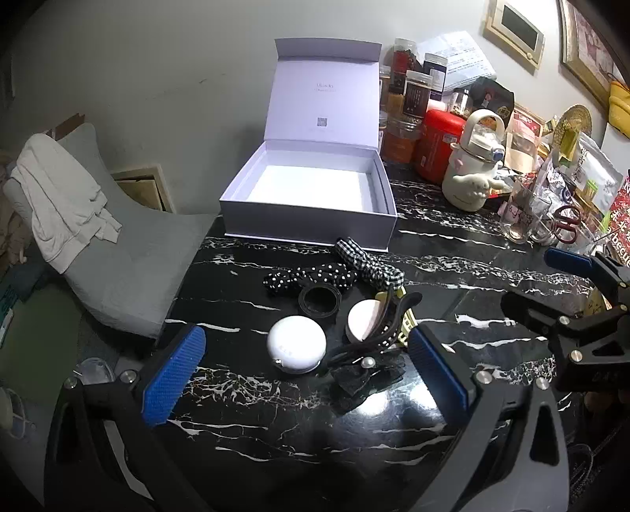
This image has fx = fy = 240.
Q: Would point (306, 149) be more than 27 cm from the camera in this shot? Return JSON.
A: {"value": true}
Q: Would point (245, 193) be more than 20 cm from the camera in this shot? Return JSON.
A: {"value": true}
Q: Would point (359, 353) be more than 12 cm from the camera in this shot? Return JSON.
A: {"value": true}
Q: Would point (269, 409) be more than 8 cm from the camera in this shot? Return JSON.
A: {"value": true}
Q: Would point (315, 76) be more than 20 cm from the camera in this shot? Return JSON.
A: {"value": true}
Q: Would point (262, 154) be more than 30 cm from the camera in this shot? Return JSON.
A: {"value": true}
